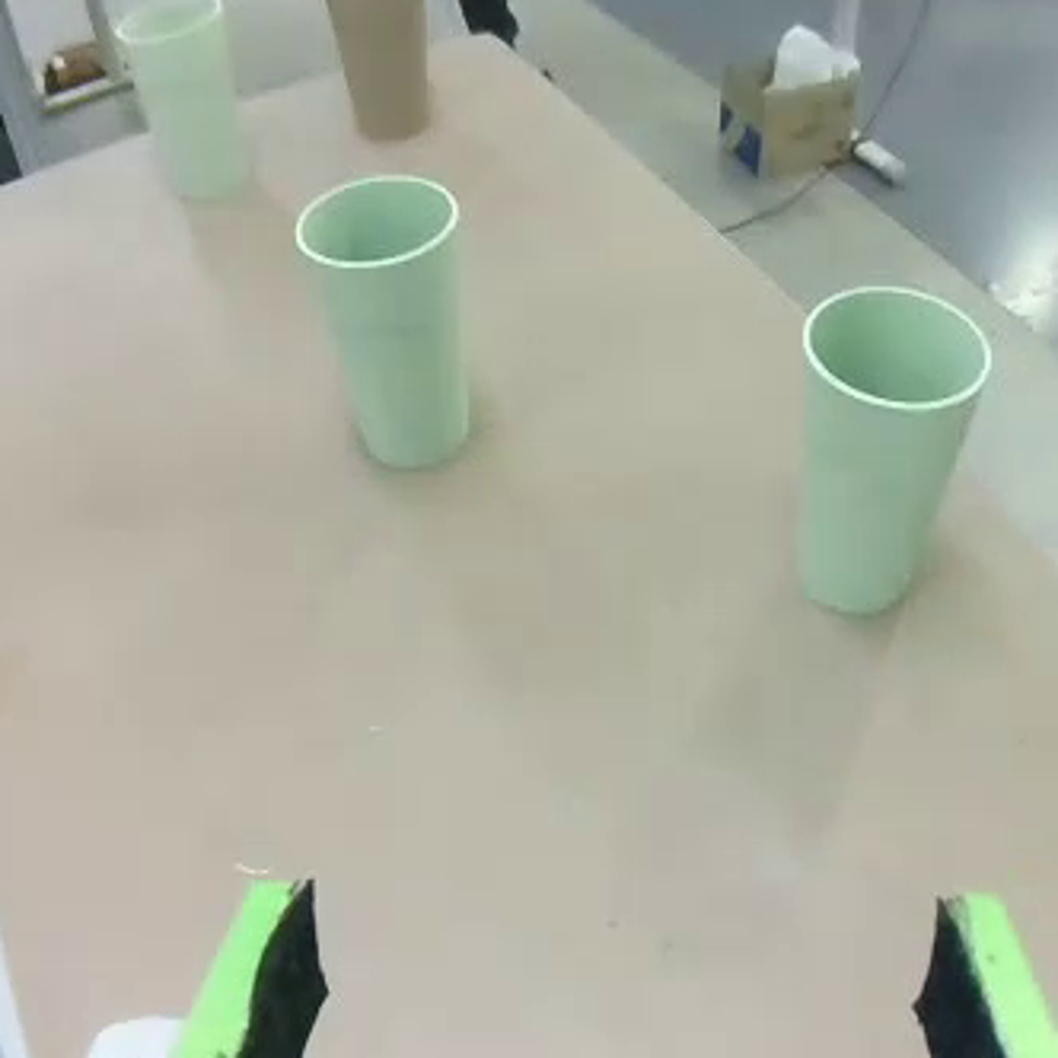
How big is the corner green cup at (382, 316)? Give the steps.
Physical span ≈ 17.0 cm
Edges: (375, 180), (390, 463)
Span in pixels = √((390 − 375)² + (463 − 180)²) = 283 px
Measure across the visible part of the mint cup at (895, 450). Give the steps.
Physical span ≈ 7.1 cm
Edges: (807, 448), (956, 453)
Span in pixels = √((956 − 807)² + (453 − 448)²) = 149 px
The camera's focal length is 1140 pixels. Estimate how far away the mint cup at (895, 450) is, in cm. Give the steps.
Depth = focal length × physical span ÷ span in pixels = 1140 × 7.1 ÷ 149 = 54.3 cm
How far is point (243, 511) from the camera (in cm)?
68.3
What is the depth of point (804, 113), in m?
2.387
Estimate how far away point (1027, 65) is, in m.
2.879
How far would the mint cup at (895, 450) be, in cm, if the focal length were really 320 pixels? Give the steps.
Depth = focal length × physical span ÷ span in pixels = 320 × 7.1 ÷ 149 = 15.2 cm
